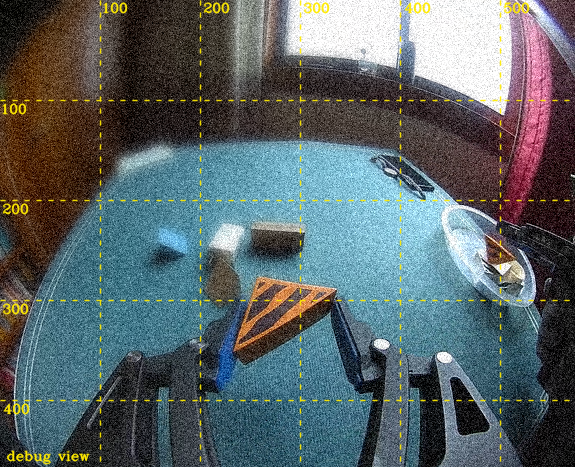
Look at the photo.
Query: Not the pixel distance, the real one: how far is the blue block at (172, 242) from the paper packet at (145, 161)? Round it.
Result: 13 in.
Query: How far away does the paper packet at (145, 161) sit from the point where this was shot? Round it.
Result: 16 in.
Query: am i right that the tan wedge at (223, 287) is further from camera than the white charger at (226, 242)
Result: No.
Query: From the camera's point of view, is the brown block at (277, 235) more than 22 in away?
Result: No.
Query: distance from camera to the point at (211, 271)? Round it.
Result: 9 in.
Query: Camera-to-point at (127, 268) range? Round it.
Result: 8 in.
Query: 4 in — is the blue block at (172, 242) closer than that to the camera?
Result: No.
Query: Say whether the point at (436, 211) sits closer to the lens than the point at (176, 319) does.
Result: No.
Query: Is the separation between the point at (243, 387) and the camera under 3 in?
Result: No.
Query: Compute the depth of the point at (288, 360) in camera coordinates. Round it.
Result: 6 in.
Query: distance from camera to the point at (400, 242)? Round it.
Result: 11 in.
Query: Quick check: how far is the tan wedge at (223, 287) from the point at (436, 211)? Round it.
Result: 15 in.
